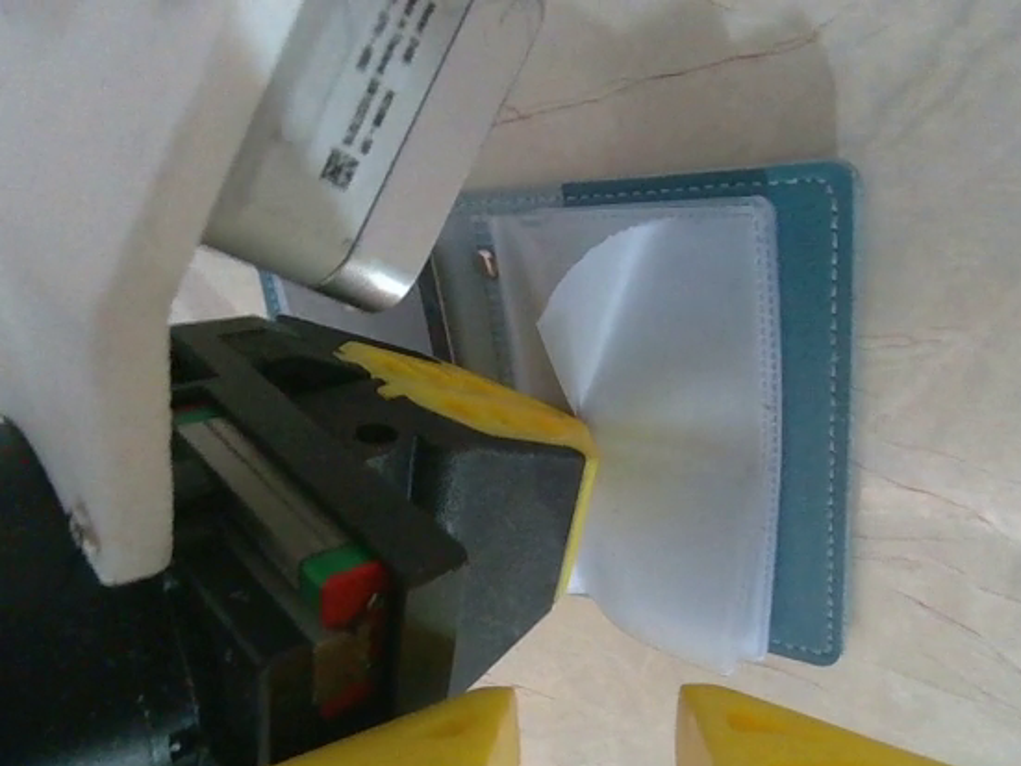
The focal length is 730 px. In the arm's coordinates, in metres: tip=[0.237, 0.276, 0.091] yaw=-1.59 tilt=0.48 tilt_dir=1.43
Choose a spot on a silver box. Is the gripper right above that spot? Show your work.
Silver box: at (371, 130)
Spot straight below the gripper: (754, 491)
Error right in the picture ≈ -0.020 m
Error up in the picture ≈ 0.070 m
Picture right, in the arm's axes = (cos(yaw), sin(yaw)) = (cos(-1.59), sin(-1.59)) = (-0.019, -1.000)
Picture up, in the arm's axes = (-sin(yaw), cos(yaw)) = (1.000, -0.019)
Move = error right · picture right + error up · picture up = -0.020 · (-0.019, -1.000) + 0.070 · (1.000, -0.019) = (0.070, 0.019) m
Goal = tip + move = (0.237, 0.276) + (0.070, 0.019) = (0.307, 0.295) m
Length of the move = √(0.070² + 0.019²) = 0.073 m
Lined up (within 0.02 m)? 0.073 ≥ 0.02, so no
